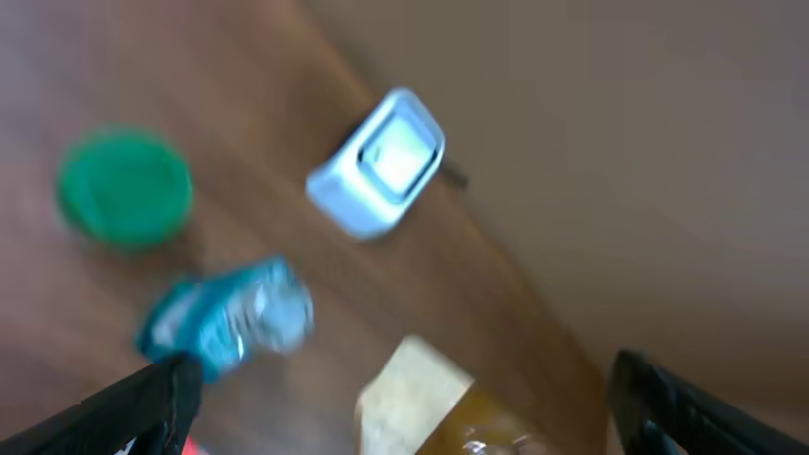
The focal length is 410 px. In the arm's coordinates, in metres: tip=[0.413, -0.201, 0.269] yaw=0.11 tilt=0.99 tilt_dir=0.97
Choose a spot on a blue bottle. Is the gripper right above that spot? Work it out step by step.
Blue bottle: at (229, 317)
Going straight down, the gripper lands at: (122, 338)
Error right in the picture ~ 0.017 m
Error up in the picture ~ 0.014 m
Picture right, in the arm's axes = (cos(yaw), sin(yaw)) = (cos(0.11), sin(0.11)) = (0.994, 0.110)
Picture up, in the arm's axes = (-sin(yaw), cos(yaw)) = (-0.110, 0.994)
Move = error right * picture right + error up * picture up = 0.017 * (0.994, 0.110) + 0.014 * (-0.110, 0.994) = (0.015, 0.016) m
Goal = tip + move = (0.413, -0.201) + (0.015, 0.016) = (0.428, -0.185) m
Length of the move = sqrt(0.015**2 + 0.016**2) = 0.022 m
Lined up (within 0.02 m)? 0.022 >= 0.02, so no
